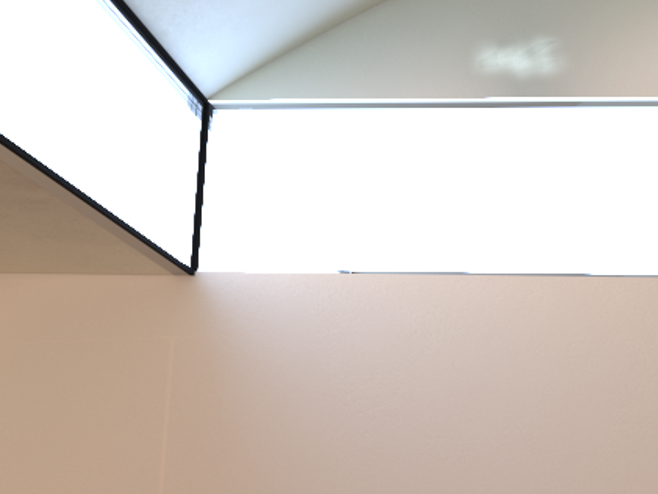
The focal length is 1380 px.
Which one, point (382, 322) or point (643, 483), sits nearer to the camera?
point (643, 483)

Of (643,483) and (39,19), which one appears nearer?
(39,19)

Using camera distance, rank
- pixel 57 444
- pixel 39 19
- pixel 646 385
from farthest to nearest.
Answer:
pixel 57 444, pixel 646 385, pixel 39 19

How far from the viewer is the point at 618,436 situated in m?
4.25

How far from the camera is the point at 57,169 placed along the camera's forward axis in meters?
3.63

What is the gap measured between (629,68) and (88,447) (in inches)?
85.2

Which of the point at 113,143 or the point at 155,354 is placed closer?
the point at 113,143

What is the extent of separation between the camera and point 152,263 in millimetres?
4480

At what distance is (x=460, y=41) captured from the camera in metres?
4.70

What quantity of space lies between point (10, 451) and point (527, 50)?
217 centimetres

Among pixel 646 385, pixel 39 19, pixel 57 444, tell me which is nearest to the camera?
pixel 39 19

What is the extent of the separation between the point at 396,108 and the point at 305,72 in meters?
0.34

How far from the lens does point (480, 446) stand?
170 inches

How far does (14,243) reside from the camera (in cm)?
428

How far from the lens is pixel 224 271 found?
465 centimetres

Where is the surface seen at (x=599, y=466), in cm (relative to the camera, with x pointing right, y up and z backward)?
(84, -68, -424)

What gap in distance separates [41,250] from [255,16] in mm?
996

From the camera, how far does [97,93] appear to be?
3926mm

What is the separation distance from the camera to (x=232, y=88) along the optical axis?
480 cm

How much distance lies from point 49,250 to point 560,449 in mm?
1712

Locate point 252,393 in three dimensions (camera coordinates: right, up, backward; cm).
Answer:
(-25, -48, -451)

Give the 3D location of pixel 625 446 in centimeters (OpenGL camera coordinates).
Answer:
(92, -62, -424)

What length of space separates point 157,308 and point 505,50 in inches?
56.5
